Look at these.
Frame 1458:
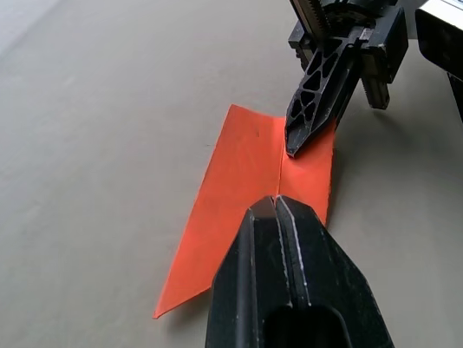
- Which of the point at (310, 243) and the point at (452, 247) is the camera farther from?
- the point at (452, 247)
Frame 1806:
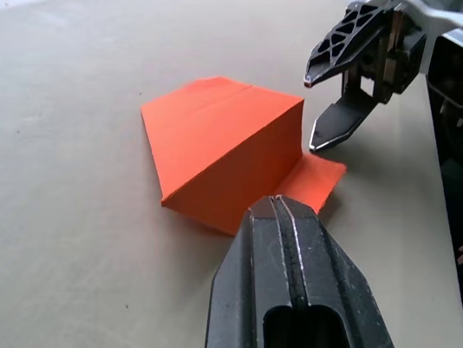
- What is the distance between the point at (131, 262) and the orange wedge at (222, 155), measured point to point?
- 0.060 m
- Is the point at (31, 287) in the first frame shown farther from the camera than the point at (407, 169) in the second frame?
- no
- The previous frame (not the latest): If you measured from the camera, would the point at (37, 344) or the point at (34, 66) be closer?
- the point at (37, 344)
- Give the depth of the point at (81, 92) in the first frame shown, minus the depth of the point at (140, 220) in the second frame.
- 0.073 m
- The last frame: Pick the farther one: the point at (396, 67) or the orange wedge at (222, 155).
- the point at (396, 67)
